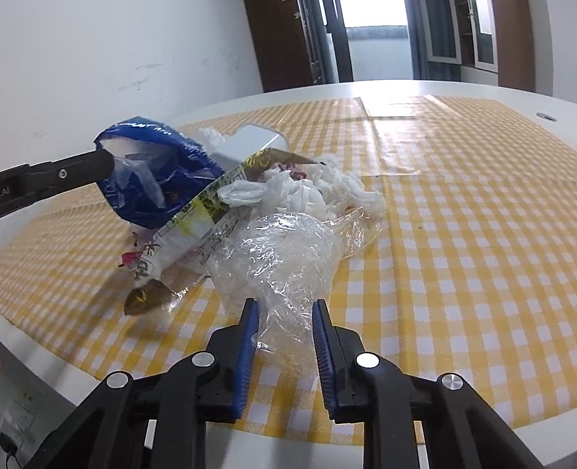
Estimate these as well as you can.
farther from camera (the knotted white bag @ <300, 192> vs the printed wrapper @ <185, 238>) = knotted white bag
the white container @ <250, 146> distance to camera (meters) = 0.25
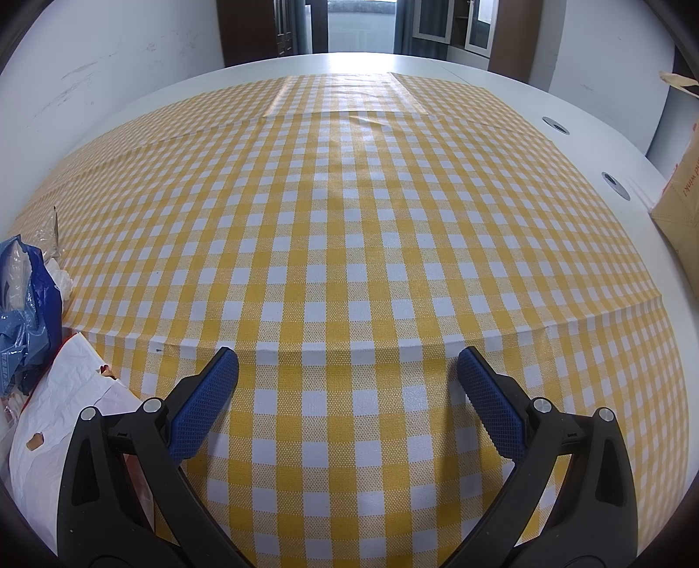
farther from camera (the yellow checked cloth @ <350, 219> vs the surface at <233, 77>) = surface at <233, 77>
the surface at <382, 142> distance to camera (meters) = 0.24
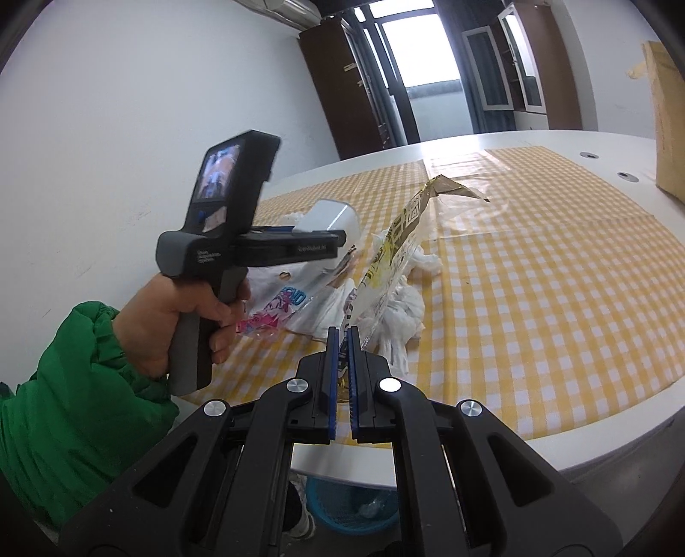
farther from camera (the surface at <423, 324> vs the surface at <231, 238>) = surface at <423, 324>
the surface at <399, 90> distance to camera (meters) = 2.67
